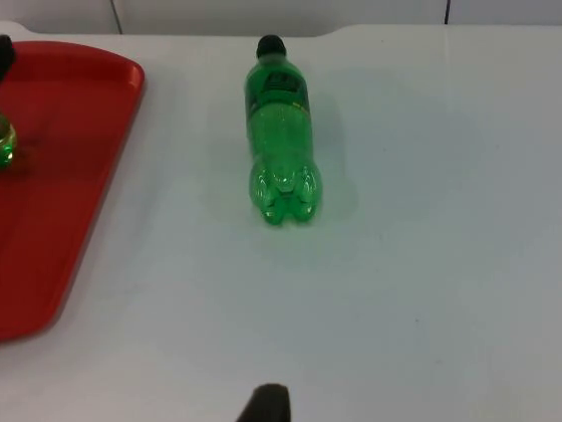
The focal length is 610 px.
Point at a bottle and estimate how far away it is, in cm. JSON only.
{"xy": [284, 175], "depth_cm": 49.9}
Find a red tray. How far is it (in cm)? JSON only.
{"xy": [68, 95], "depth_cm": 65.3}
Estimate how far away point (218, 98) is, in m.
0.645
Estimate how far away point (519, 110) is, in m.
0.614
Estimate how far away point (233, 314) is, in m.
0.468
